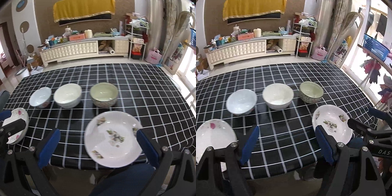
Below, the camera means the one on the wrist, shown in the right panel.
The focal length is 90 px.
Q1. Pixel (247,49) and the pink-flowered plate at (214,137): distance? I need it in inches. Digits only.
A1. 62.6

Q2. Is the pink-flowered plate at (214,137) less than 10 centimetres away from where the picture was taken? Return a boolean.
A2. false

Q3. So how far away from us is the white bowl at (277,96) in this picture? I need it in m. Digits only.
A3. 0.379

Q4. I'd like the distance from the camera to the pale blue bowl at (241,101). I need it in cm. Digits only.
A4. 32.0

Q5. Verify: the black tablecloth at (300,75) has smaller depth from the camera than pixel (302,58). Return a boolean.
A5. true

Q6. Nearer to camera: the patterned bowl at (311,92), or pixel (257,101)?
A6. pixel (257,101)

